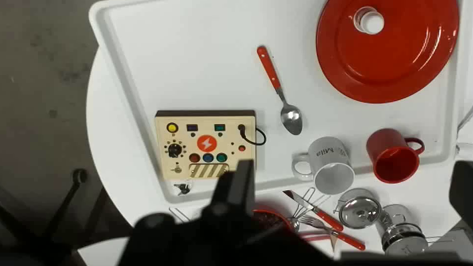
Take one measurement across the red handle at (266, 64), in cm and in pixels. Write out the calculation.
Physical span ≈ 8.5 cm
Edges: (259, 46), (277, 88)
Span in pixels = √((277 - 259)² + (88 - 46)²) = 46 px
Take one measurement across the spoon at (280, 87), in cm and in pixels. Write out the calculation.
Physical span ≈ 18.9 cm
Edges: (266, 48), (297, 135)
Span in pixels = √((297 - 266)² + (135 - 48)²) = 92 px
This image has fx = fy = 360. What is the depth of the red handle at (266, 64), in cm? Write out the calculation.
Depth = focal length × physical span / span in pixels = 360 × 8.5 / 46 = 66.5 cm
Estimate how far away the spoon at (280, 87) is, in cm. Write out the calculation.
Depth = focal length × physical span / span in pixels = 360 × 18.9 / 92 = 74.0 cm
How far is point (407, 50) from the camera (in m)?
0.673
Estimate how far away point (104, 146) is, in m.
0.753
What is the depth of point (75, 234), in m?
1.895
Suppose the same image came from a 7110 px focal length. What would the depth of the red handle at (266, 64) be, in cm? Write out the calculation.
Depth = focal length × physical span / span in pixels = 7110 × 8.5 / 46 = 1313.8 cm
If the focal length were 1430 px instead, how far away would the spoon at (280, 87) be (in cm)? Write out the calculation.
Depth = focal length × physical span / span in pixels = 1430 × 18.9 / 92 = 293.8 cm
